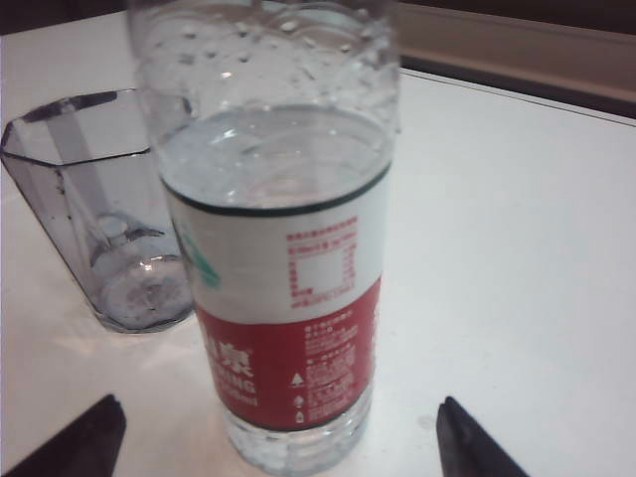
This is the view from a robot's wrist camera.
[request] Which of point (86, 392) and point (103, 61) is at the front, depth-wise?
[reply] Point (86, 392).
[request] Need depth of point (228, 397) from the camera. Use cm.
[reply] Approx. 15.4 cm.
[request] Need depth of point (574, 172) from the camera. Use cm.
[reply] Approx. 36.4 cm.
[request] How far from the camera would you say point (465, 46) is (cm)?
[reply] Approx. 59.8 cm.
